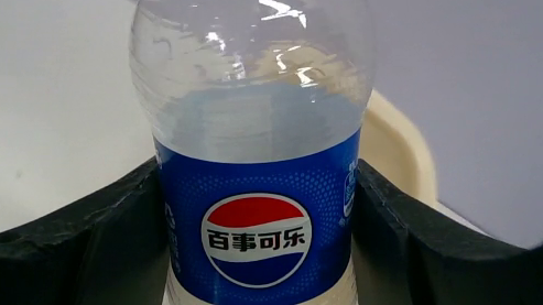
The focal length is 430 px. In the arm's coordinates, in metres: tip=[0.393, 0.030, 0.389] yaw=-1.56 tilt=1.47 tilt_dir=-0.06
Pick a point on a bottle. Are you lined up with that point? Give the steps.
Bottle: pixel (252, 42)
Going straight down, the gripper lands at: (42, 300)
Gap right in the image ≈ -0.037 m (measured parallel to the ground, though from here the point appears right of the landing spot)
Gap up in the image ≈ -0.003 m
Image right, in the arm's axes = (cos(yaw), sin(yaw)) = (cos(-1.56), sin(-1.56)) = (0.011, -1.000)
Image up, in the arm's axes = (-sin(yaw), cos(yaw)) = (1.000, 0.011)
Move = gap right · image right + gap up · image up = -0.037 · (0.011, -1.000) + (-0.003) · (1.000, 0.011) = (-0.003, 0.037) m
Target = tip + move = (0.393, 0.030) + (-0.003, 0.037) = (0.390, 0.067) m
Distance to move = √((-0.003)² + 0.037²) = 0.037 m
Lined up (within 0.02 m)? 0.037 ≥ 0.02, so no
